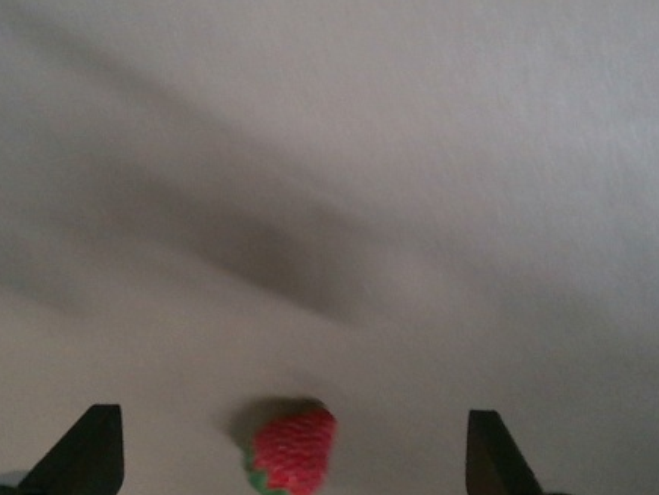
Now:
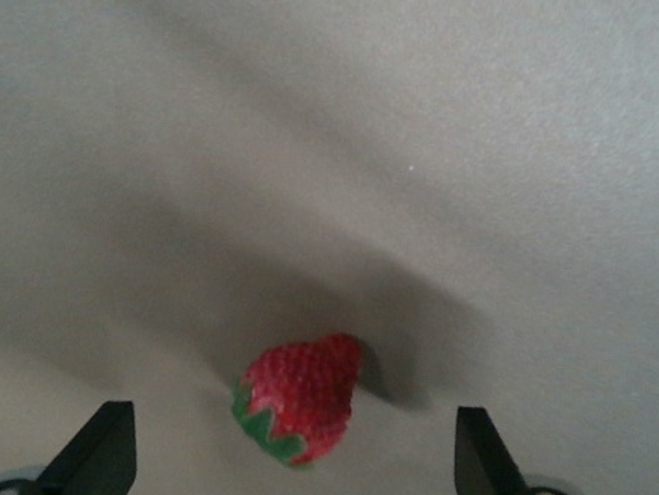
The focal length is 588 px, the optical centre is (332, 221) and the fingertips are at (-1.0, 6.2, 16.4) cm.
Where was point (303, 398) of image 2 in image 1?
[291, 462]
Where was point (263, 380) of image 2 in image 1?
[261, 450]
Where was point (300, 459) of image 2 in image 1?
out of view
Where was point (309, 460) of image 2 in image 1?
out of view
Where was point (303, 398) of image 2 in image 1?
[290, 462]
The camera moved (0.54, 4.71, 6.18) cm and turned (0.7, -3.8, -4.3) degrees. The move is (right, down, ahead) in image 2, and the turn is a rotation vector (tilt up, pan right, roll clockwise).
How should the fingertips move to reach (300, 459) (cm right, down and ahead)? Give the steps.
Match in image 1: out of view, so can't triangulate
Estimated depth ≈ 15.1 cm
Right of the camera = (x - centre x) · depth / focal length = (300 - 332) · 15.1 / 588 = -0.8 cm
Down from the camera = (y - centre y) · depth / focal length = (459 - 221) · 15.1 / 588 = 6.1 cm
Offset = (right, down, depth) - fingertips = (-0.8, 6.1, 15.1) - (-1.0, 6.2, 16.4) = (0.2, -0.1, -1.3) cm
Between the fingers? yes
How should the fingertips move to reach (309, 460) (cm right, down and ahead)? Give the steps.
Match in image 1: out of view, so can't triangulate
Estimated depth ≈ 15.3 cm
Right of the camera = (x - centre x) · depth / focal length = (309 - 332) · 15.3 / 588 = -0.6 cm
Down from the camera = (y - centre y) · depth / focal length = (460 - 221) · 15.3 / 588 = 6.2 cm
Offset = (right, down, depth) - fingertips = (-0.6, 6.2, 15.3) - (-1.0, 6.2, 16.4) = (0.4, 0.0, -1.1) cm
Between the fingers? yes
